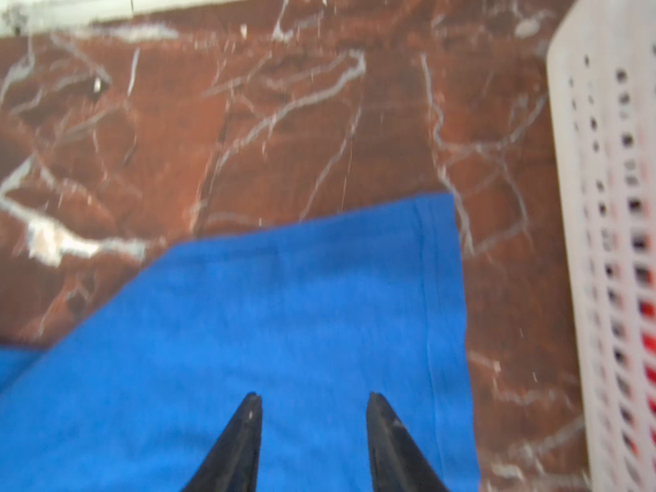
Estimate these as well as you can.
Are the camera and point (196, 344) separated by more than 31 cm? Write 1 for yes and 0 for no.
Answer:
0
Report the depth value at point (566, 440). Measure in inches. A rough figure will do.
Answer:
Roughly 6 in.
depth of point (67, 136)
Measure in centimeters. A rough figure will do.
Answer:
About 14 cm from the camera.
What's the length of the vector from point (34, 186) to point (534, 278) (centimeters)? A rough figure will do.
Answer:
approx 26 cm
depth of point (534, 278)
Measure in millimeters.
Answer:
About 146 mm.
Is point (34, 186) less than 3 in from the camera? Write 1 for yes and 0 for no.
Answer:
0
